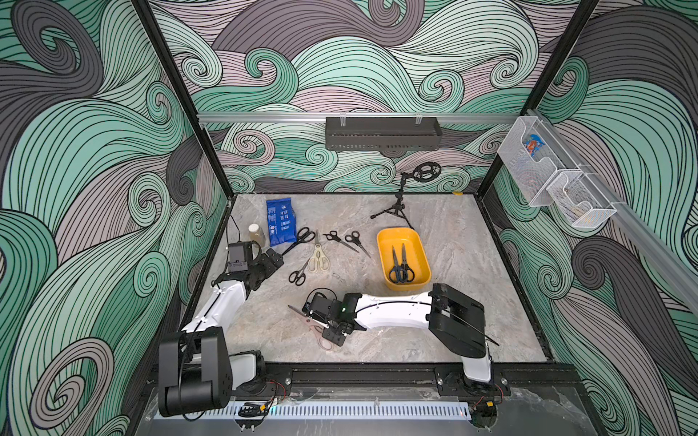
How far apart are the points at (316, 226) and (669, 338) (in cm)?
99.9
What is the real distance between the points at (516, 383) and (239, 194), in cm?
125.0
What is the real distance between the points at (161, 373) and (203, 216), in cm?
74.7
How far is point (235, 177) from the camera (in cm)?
121.2
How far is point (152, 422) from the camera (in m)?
0.693
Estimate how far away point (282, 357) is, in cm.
79.3
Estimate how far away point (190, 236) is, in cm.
97.0
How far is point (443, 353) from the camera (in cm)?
80.2
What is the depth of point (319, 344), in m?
0.813
